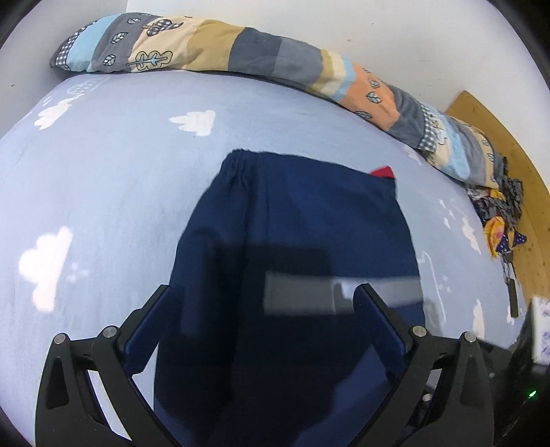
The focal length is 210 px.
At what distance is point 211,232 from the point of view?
0.155 m

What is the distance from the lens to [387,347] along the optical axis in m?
0.067

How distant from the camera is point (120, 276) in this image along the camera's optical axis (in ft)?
0.478

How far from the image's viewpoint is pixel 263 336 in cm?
13.4

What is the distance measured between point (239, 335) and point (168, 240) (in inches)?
3.99

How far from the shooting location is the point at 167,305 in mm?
100

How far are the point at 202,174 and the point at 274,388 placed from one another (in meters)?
0.215

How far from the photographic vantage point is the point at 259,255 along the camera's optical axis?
16.5 cm

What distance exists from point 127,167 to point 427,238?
459mm

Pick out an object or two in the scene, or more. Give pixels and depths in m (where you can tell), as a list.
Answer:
- pale blue cloud-print bed sheet (103, 172): 0.190 m
- dark navy folded cloth garment (292, 224)

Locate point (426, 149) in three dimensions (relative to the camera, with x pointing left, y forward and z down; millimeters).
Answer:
(-499, 476, -239)

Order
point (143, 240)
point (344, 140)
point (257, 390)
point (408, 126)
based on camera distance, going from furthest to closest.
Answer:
point (408, 126), point (344, 140), point (143, 240), point (257, 390)

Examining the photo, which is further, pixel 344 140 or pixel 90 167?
pixel 344 140

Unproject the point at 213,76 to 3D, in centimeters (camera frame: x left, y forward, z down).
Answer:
(11.6, 38.8, -34.7)

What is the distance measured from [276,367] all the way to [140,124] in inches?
13.17

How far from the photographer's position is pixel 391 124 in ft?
1.526

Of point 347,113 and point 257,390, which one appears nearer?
point 257,390

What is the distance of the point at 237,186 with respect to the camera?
7.30 inches
